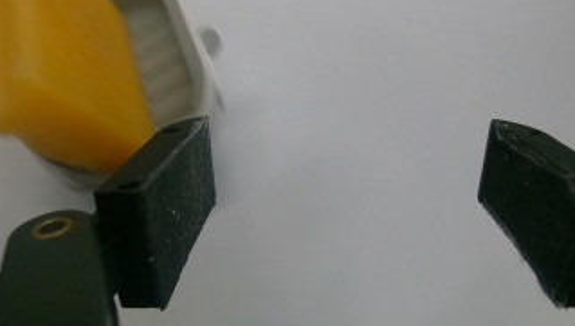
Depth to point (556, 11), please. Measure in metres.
The depth is 0.372 metres.

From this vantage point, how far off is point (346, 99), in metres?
Roughly 0.273 metres.

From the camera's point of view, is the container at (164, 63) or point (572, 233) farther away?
That would be the container at (164, 63).

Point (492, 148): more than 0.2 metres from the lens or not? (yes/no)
No

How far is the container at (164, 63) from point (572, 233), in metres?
Close to 0.209 metres.

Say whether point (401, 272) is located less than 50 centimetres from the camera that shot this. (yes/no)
Yes

